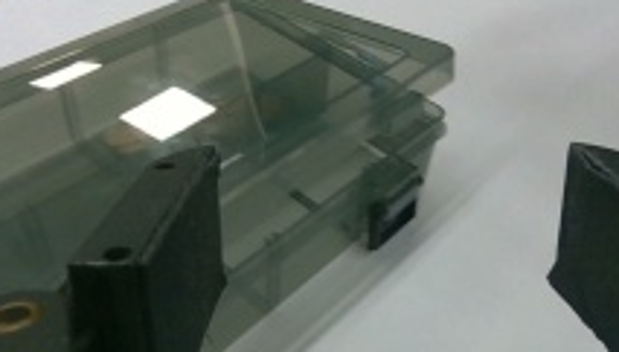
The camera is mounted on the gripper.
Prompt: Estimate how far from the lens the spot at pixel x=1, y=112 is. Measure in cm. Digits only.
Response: 25.3

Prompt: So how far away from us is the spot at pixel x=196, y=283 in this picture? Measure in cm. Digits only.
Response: 8.7

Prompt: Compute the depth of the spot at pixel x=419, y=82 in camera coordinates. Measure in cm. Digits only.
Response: 22.7

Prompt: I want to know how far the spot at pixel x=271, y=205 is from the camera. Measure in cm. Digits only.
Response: 20.5

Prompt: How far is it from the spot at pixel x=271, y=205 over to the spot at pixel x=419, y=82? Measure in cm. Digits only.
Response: 7.1

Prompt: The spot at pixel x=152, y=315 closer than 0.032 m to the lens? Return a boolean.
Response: false

